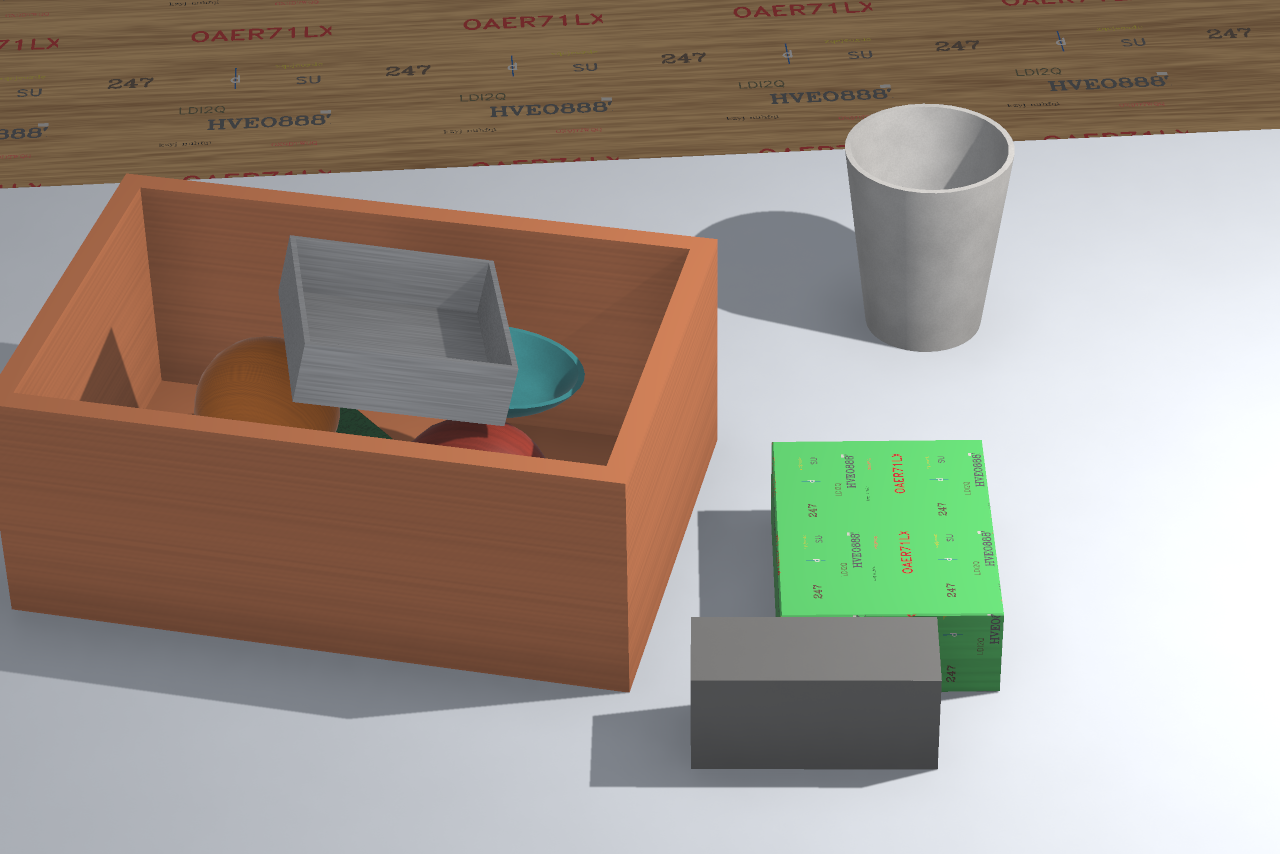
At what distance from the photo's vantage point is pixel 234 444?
1.645 m

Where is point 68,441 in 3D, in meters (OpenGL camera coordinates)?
(-0.260, -0.007, -1.666)

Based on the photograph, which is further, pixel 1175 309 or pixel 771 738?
pixel 1175 309

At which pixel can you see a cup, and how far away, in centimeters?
[927,220], 183.6 centimeters

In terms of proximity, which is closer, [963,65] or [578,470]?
[578,470]

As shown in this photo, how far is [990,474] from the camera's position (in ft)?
5.940

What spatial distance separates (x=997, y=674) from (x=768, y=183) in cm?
44.6

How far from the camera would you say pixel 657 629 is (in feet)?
5.631

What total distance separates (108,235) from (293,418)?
14.5 cm

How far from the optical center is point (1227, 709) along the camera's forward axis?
5.462 feet

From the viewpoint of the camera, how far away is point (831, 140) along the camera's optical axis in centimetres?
372.7

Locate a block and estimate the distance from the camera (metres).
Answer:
(815, 693), 1.609 metres

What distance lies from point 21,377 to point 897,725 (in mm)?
431

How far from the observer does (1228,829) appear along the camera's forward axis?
1.600 meters

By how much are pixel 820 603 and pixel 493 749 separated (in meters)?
0.162

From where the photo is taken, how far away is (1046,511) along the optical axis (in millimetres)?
1786

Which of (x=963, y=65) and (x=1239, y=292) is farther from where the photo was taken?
(x=963, y=65)

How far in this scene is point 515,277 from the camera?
1.792 meters

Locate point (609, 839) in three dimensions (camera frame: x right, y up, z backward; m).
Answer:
(-0.013, -0.180, -1.600)
